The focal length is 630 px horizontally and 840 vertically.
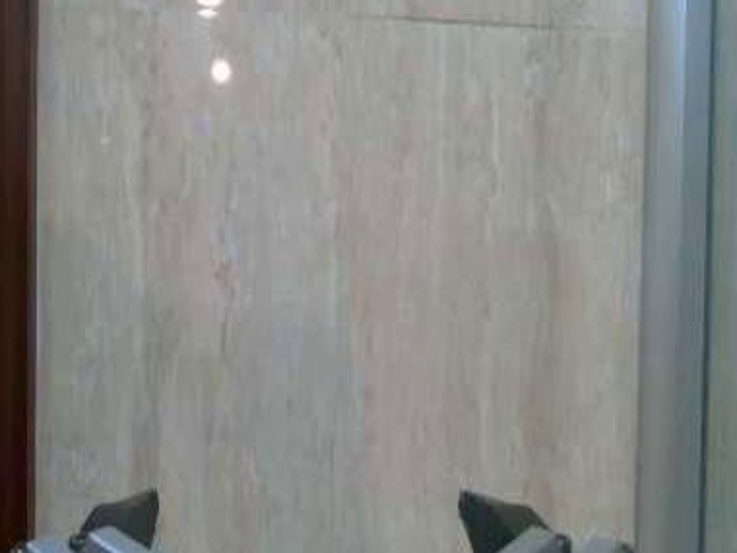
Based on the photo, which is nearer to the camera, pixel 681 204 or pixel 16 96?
pixel 16 96

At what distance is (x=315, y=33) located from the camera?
525 millimetres

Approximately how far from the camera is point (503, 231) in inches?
21.92

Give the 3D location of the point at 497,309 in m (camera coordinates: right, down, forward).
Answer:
(0.106, 0.021, 0.556)

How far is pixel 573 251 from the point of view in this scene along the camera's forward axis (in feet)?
1.869

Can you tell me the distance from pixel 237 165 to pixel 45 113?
15.9 centimetres

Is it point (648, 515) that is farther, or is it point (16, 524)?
point (648, 515)

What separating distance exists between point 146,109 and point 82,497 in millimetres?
246

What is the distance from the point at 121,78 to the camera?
1.615 feet

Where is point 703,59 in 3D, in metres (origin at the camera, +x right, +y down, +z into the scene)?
(0.266, -0.131, 0.554)

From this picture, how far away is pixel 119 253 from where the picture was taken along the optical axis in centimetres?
49.1

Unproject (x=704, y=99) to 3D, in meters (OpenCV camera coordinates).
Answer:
(0.268, -0.106, 0.553)

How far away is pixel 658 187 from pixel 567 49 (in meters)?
0.117

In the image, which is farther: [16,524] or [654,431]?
[654,431]

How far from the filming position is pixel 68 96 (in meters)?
0.483

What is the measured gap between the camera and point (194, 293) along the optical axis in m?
0.503

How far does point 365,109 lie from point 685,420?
326 millimetres

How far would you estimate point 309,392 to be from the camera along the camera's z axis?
0.522 m

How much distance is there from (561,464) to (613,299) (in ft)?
0.381

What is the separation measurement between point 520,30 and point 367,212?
17.6 cm

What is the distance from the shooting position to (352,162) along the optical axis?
0.530 m
